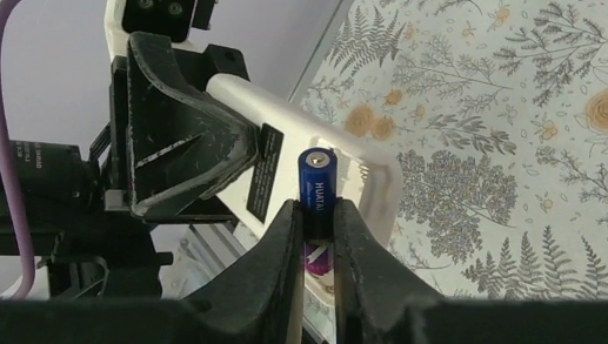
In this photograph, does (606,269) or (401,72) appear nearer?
(606,269)

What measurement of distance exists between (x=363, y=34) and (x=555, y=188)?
32.6cm

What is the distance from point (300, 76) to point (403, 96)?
8.77 inches

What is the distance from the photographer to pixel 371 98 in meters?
0.612

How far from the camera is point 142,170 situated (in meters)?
0.246

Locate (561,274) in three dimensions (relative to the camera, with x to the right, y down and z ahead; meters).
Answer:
(0.209, 0.083, 0.407)

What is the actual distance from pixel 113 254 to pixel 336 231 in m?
0.262

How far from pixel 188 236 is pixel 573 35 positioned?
1.986ft

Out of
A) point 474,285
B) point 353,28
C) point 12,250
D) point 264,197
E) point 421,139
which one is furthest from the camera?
point 353,28

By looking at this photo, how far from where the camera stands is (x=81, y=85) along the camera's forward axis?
25.14 inches

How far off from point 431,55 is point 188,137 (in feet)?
1.310

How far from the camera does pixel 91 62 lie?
2.081ft

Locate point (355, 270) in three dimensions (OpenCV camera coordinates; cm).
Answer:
(0.9, 1.8, 9.3)

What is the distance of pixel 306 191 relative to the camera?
0.442ft

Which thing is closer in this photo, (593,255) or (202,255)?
(593,255)

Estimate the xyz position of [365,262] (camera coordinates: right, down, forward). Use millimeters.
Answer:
(12, 17, 97)

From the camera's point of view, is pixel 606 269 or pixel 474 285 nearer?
pixel 606 269

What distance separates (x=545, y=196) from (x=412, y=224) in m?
0.137

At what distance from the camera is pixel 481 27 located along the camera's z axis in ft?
1.718

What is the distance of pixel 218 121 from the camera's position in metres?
0.213

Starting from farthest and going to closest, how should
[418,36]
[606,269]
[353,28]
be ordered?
1. [353,28]
2. [418,36]
3. [606,269]

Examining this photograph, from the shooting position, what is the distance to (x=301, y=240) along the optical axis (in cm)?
12.6

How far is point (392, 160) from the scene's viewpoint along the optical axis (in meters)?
0.156
